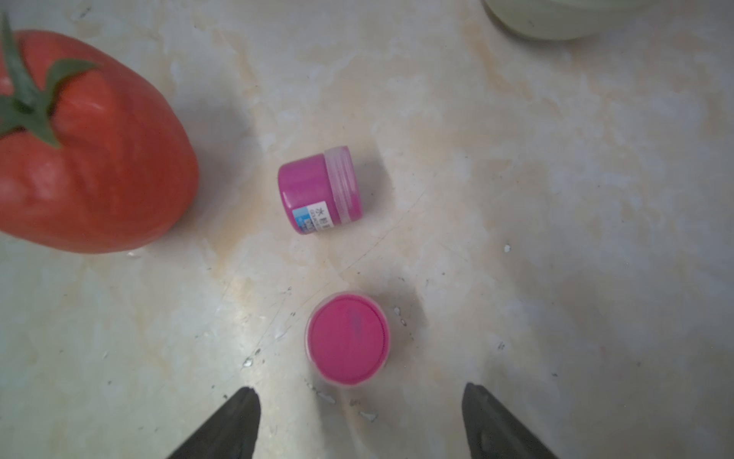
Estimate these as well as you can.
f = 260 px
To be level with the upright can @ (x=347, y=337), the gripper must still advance 0.9 cm.
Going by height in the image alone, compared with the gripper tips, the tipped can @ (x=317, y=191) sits higher.
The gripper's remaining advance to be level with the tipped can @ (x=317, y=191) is 4.7 cm.
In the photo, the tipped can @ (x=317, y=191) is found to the left of the gripper.
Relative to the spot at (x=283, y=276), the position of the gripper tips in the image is lower.
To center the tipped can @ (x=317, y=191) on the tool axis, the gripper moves 2.1 cm left and 5.6 cm up.
